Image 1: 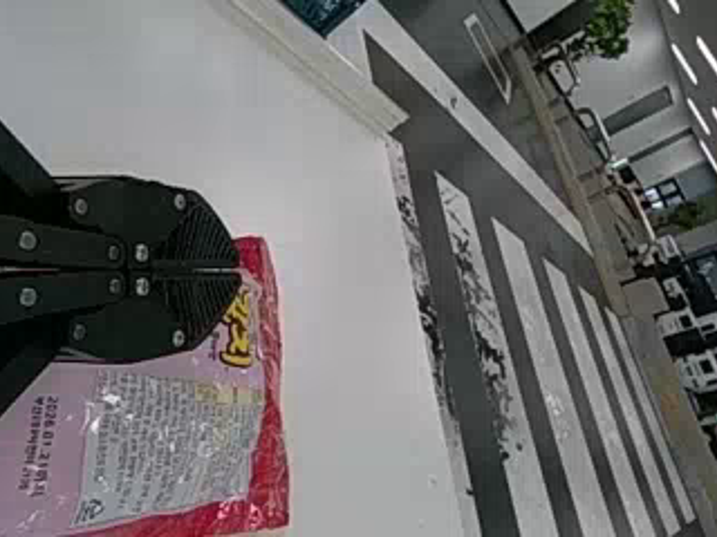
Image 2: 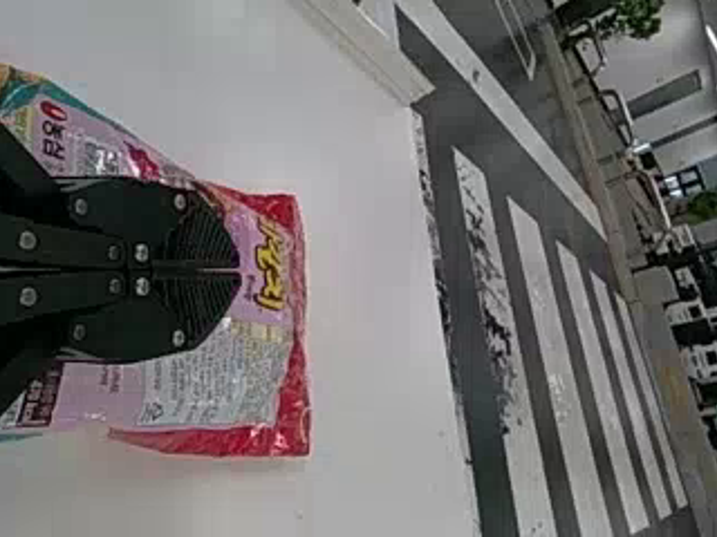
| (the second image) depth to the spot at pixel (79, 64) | 30 centimeters. |
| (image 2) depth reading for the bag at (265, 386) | 28 centimeters. |
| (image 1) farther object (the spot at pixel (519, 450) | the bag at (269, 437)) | The spot at pixel (519, 450). |
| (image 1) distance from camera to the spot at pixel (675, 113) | 926 centimeters. |
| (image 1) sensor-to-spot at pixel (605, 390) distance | 393 centimeters. |
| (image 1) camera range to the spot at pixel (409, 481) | 40 centimeters. |
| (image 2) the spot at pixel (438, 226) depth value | 235 centimeters. |
